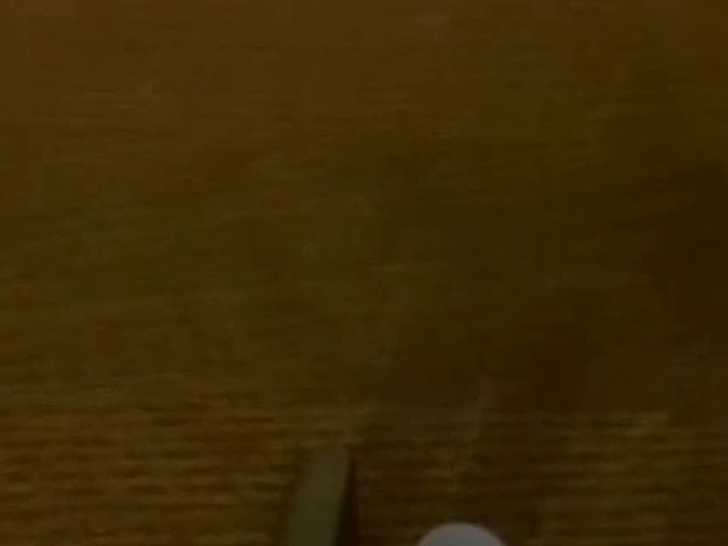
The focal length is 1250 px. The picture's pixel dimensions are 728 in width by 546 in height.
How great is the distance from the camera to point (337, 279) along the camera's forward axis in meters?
0.23

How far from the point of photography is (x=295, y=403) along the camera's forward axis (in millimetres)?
213

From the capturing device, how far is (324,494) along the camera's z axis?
5.62 inches

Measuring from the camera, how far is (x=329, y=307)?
0.746ft

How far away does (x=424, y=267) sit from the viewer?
23.3cm

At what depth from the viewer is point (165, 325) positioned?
22.6 centimetres

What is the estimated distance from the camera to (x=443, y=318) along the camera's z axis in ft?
0.74

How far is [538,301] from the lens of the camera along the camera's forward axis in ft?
0.74

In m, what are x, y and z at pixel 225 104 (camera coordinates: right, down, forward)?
(-0.028, -0.035, 0.266)

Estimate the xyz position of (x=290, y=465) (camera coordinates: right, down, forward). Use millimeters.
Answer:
(-12, 32, 205)

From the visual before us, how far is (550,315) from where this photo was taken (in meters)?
0.22
